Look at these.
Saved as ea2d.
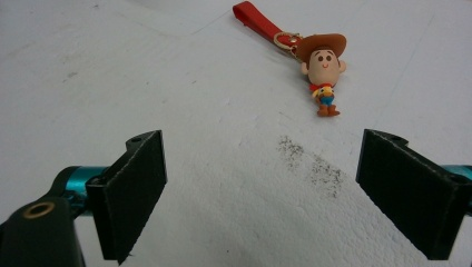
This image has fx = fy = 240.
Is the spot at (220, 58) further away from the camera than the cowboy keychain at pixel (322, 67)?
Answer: Yes
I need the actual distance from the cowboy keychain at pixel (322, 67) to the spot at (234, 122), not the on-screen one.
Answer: About 8.4 cm
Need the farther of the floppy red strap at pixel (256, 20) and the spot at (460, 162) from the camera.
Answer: The floppy red strap at pixel (256, 20)
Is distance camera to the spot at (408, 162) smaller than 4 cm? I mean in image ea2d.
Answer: No
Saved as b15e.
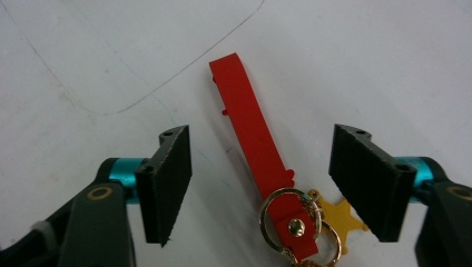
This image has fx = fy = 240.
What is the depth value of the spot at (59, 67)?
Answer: About 14.1 cm
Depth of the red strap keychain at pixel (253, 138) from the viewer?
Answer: About 12.2 cm
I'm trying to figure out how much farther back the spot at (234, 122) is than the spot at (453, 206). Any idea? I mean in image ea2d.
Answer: About 12.4 cm
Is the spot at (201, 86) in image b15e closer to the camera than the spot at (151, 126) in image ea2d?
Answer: Yes
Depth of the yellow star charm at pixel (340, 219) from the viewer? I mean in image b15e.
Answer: About 11.9 cm
